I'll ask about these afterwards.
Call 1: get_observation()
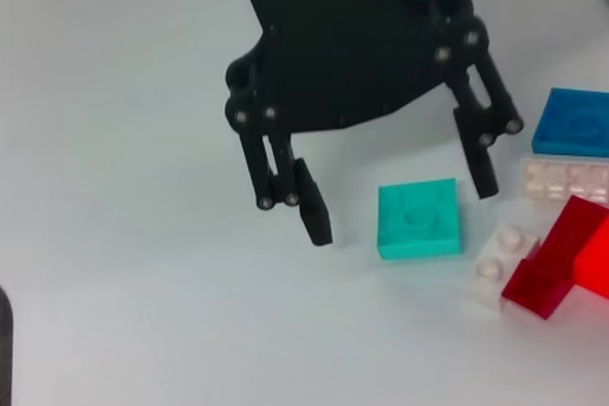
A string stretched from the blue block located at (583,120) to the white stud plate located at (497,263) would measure 7.2 cm.
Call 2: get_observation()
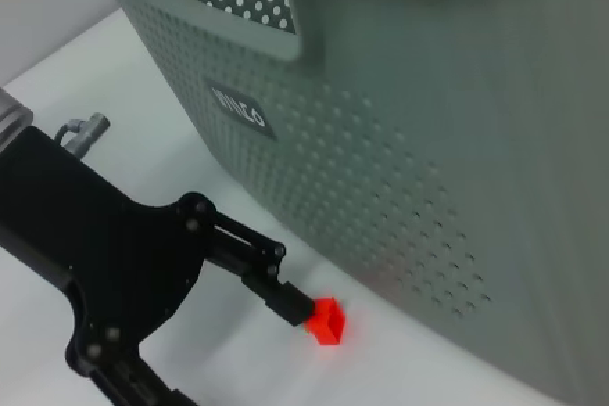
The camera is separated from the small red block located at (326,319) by 37.5 cm.
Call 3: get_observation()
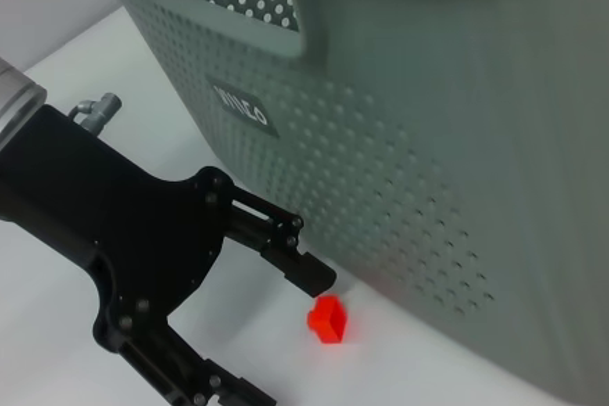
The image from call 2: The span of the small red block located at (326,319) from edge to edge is 1.9 cm.
